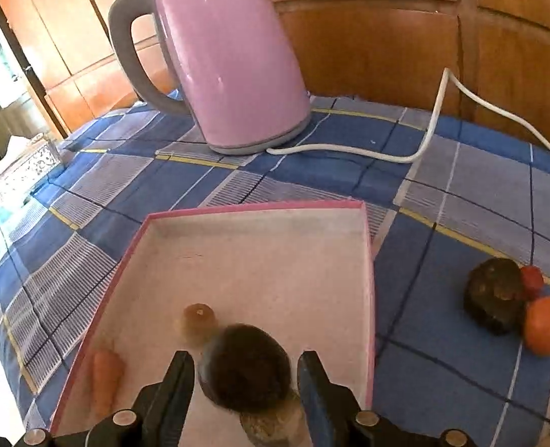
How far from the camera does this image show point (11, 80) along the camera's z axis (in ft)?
4.331

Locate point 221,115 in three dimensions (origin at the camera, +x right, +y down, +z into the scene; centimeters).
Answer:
(-5.8, -12.6, 34.1)

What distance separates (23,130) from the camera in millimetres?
2933

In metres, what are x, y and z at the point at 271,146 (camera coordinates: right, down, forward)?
(-0.003, -0.091, 0.359)

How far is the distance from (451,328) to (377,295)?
2.28 inches

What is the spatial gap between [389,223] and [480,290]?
3.78 inches

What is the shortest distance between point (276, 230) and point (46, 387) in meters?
0.246

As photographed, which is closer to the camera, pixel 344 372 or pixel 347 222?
pixel 344 372

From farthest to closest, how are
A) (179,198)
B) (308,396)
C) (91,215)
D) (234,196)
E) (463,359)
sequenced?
(91,215)
(179,198)
(234,196)
(463,359)
(308,396)

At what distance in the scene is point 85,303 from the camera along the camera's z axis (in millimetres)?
252

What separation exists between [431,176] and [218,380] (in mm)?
270

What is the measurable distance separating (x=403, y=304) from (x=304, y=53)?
1.353 ft

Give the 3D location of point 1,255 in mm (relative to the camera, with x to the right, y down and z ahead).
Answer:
(-484, 32, 393)

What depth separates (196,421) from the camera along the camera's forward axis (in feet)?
0.511

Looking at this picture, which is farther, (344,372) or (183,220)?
(183,220)

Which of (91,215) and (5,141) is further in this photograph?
(5,141)

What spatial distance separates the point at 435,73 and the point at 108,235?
46.6 cm

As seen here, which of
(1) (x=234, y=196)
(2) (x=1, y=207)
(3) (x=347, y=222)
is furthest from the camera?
(2) (x=1, y=207)

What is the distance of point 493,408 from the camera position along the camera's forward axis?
0.129 meters

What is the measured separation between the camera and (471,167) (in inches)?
11.06

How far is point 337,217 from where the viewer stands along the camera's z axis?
0.750ft

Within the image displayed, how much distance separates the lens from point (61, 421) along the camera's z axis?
0.141 meters

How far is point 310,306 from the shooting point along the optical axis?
7.90 inches
